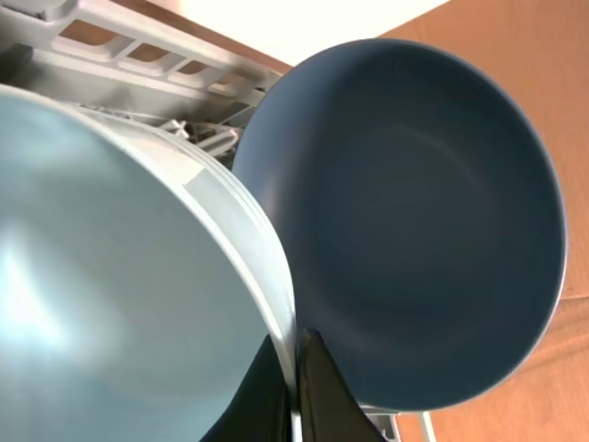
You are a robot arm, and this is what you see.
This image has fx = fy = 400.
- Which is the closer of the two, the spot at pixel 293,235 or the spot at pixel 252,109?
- Between the spot at pixel 293,235 and the spot at pixel 252,109, the lens is nearest to the spot at pixel 293,235.
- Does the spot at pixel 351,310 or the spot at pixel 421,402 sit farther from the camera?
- Between the spot at pixel 351,310 and the spot at pixel 421,402, the greater distance from the camera belongs to the spot at pixel 351,310.
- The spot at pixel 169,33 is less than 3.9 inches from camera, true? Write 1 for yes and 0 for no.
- 0
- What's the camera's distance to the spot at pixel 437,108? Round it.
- The spot at pixel 437,108 appears at a camera distance of 8 inches.
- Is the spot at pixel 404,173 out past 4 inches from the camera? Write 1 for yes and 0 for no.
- 1
